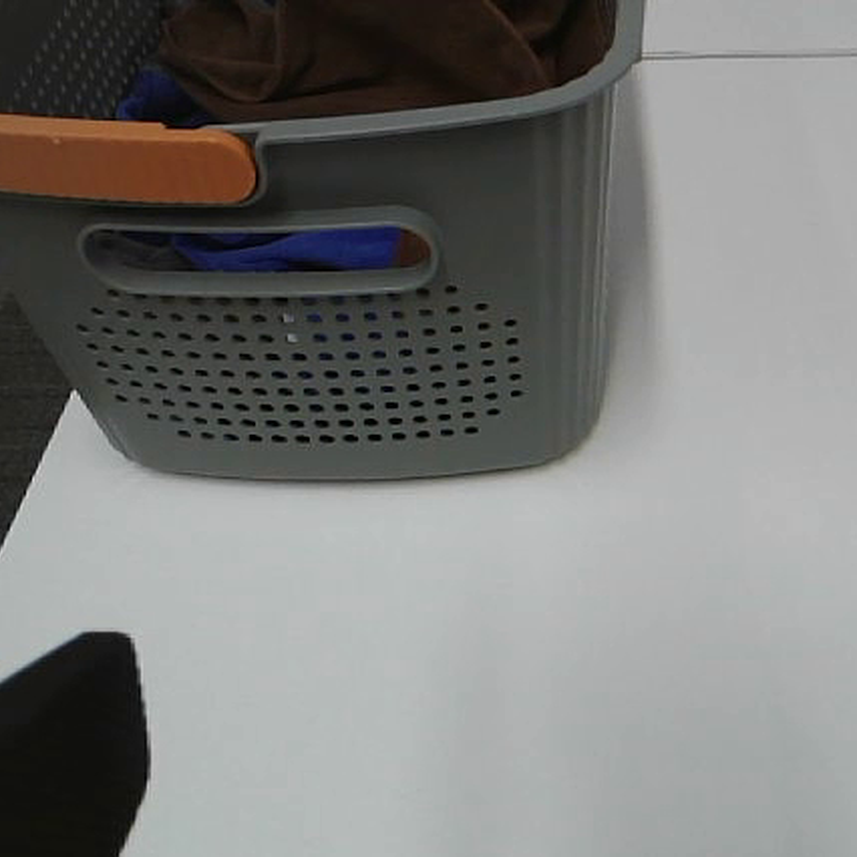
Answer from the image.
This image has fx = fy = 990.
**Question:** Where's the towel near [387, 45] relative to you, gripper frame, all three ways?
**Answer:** 7.0 centimeters left, 7.9 centimeters up, 43.0 centimeters forward

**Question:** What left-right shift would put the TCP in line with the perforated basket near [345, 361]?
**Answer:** 7.2 centimeters left

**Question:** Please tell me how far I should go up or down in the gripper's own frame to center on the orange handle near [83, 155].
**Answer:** 4.5 centimeters up

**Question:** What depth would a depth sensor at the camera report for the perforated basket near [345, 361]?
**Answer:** about 38.5 centimeters

